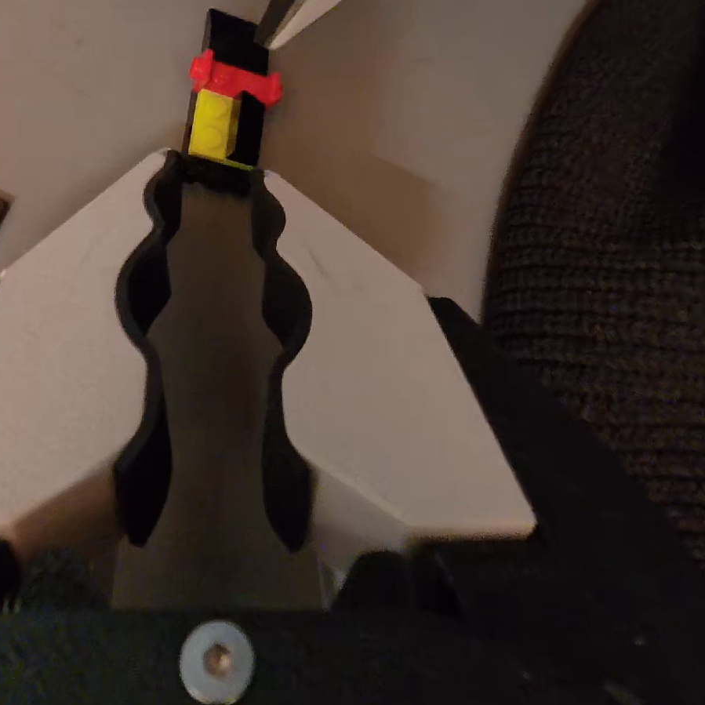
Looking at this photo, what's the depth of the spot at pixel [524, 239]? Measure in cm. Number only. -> 18.6
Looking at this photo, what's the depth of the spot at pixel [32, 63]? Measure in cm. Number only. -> 12.3
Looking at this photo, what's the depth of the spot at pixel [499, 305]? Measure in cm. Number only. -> 18.5
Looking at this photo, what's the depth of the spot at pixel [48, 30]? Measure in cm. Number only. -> 12.5
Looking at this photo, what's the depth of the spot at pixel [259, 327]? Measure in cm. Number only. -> 15.6
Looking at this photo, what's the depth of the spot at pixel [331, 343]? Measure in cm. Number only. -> 8.9
